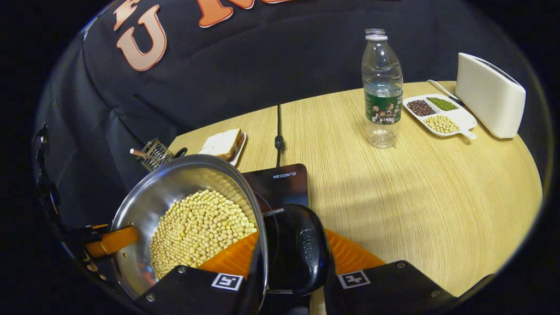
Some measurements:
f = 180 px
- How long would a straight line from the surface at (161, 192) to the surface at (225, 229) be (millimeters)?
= 134
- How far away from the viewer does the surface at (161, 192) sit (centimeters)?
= 22.6
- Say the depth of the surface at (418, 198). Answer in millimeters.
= 186
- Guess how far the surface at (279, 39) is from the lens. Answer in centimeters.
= 39.3
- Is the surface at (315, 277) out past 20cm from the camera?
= No
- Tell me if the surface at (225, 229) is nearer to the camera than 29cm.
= Yes
